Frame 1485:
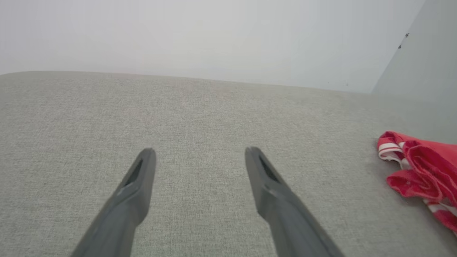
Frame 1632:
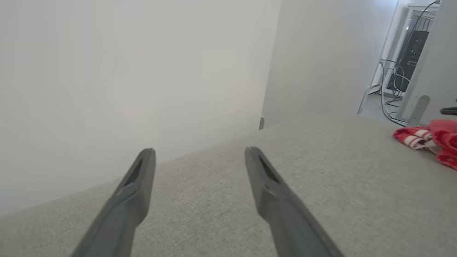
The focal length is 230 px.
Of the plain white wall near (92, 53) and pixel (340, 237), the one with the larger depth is the plain white wall near (92, 53).
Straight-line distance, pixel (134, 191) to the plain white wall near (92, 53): 325 mm.
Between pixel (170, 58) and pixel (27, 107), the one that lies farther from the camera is pixel (170, 58).
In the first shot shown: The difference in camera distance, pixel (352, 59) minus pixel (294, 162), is 443 mm.
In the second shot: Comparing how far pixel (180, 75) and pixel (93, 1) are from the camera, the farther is pixel (180, 75).
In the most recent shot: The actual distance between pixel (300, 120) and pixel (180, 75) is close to 257 mm.
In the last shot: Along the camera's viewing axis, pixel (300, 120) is 471 mm out.
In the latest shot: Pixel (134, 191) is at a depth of 77 mm.
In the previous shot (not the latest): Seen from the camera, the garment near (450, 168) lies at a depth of 256 mm.
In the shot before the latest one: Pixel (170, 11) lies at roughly 512 mm from the camera.
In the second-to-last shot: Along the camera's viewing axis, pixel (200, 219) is 196 mm out.
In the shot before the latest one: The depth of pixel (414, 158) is 267 mm.
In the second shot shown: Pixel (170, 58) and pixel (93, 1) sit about 154 mm from each other.
